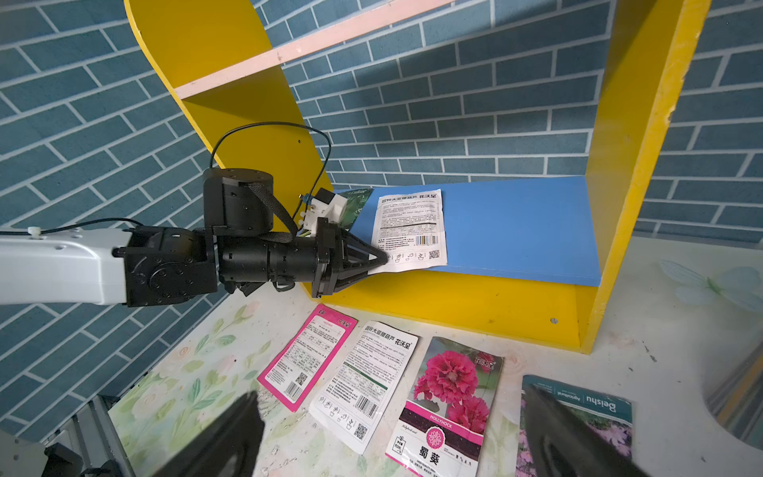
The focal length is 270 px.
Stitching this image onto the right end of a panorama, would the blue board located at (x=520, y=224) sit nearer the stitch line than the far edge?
No

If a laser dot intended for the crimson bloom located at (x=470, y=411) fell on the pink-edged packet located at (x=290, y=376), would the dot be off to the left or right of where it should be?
Left

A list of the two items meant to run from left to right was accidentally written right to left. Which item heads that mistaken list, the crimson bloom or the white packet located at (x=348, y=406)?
The crimson bloom

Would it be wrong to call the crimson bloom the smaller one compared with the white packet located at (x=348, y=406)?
No

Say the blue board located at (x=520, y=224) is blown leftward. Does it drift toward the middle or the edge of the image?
The middle

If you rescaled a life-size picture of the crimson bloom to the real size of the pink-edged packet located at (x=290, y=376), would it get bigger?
Yes

